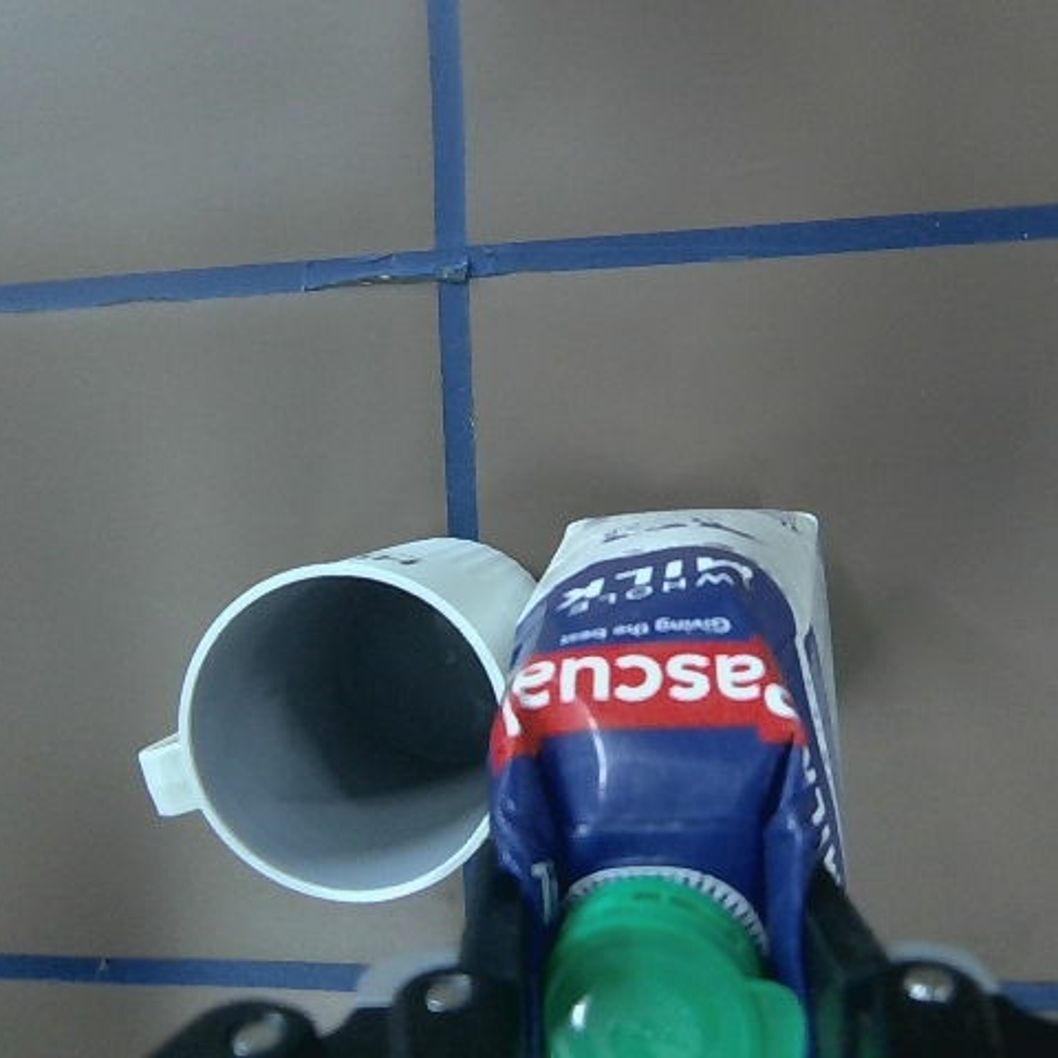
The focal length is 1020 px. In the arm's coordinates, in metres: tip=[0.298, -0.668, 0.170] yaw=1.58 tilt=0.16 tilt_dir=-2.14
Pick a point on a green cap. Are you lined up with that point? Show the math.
Green cap: pixel (653, 968)
Going straight down, the gripper lands at: (649, 901)
Gap right in the image ~ 0.003 m
Gap up in the image ~ 0.003 m
Image right, in the arm's axes = (cos(yaw), sin(yaw)) = (cos(1.58), sin(1.58)) = (-0.009, 1.000)
Image up, in the arm's axes = (-sin(yaw), cos(yaw)) = (-1.000, -0.009)
Move = gap right * image right + gap up * image up = 0.003 * (-0.009, 1.000) + 0.003 * (-1.000, -0.009) = (-0.003, 0.003) m
Goal = tip + move = (0.298, -0.668) + (-0.003, 0.003) = (0.295, -0.665) m
Length of the move = sqrt((-0.003)**2 + 0.003**2) = 0.004 m
Lined up (within 0.02 m)? 0.004 < 0.02, so yes
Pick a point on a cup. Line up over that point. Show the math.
Cup: pixel (340, 693)
Going straight down, the gripper lands at: (649, 901)
Gap right in the image ~ -0.110 m
Gap up in the image ~ 0.005 m
Image right, in the arm's axes = (cos(yaw), sin(yaw)) = (cos(1.58), sin(1.58)) = (-0.009, 1.000)
Image up, in the arm's axes = (-sin(yaw), cos(yaw)) = (-1.000, -0.009)
Move = gap right * image right + gap up * image up = -0.110 * (-0.009, 1.000) + 0.005 * (-1.000, -0.009) = (-0.004, -0.110) m
Goal = tip + move = (0.298, -0.668) + (-0.004, -0.110) = (0.294, -0.778) m
Length of the move = sqrt((-0.004)**2 + (-0.110)**2) = 0.110 m
Lined up to begin with (within 0.02 m)? 0.110 >= 0.02, so no
